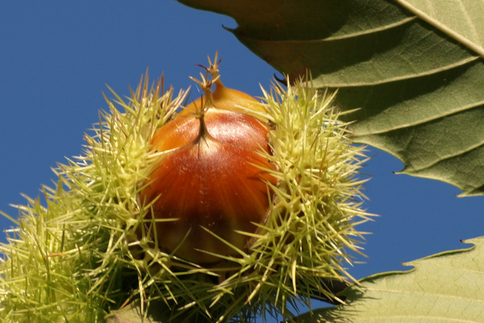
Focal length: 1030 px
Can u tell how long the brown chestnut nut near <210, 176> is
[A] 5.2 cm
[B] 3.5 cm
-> [B] 3.5 cm
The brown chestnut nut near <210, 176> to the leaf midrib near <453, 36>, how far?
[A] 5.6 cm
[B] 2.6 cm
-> [A] 5.6 cm
